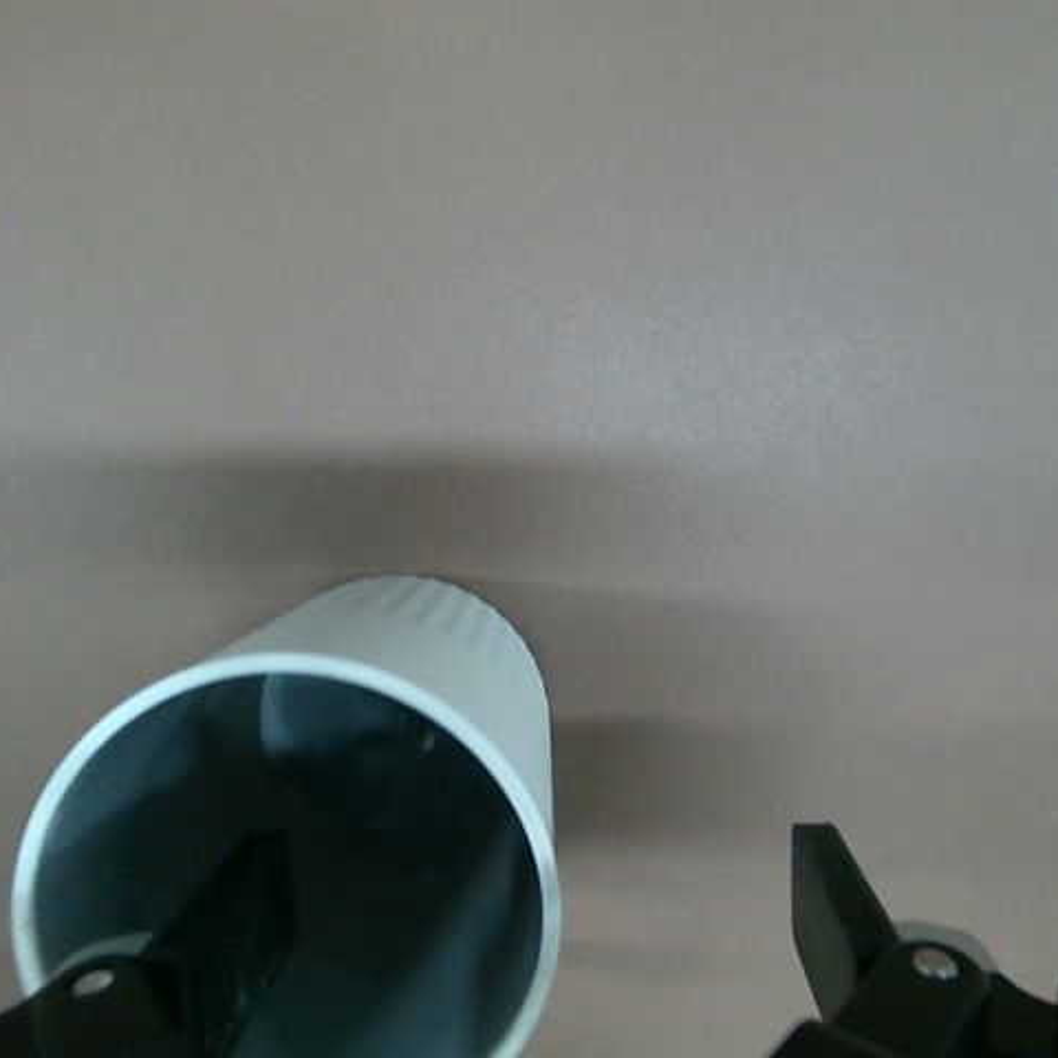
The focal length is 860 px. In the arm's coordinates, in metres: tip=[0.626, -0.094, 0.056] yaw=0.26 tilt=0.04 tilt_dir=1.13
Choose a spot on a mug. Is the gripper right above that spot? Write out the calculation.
Mug: at (307, 849)
Going straight down, the gripper lands at: (542, 842)
Offset right in the image: about -0.060 m
Offset up in the image: about -0.021 m
Image right, in the arm's axes = (cos(yaw), sin(yaw)) = (cos(0.26), sin(0.26)) = (0.966, 0.257)
Image up, in the arm's axes = (-sin(yaw), cos(yaw)) = (-0.257, 0.966)
Move = offset right * image right + offset up * image up = -0.060 * (0.966, 0.257) + (-0.021) * (-0.257, 0.966) = (-0.053, -0.036) m
New position = tip + move = (0.626, -0.094) + (-0.053, -0.036) = (0.573, -0.130) m
Length of the move = sqrt((-0.053)^2 + (-0.036)^2) = 0.064 m
Lined up (within 0.02 m)? 0.064 >= 0.02, so no
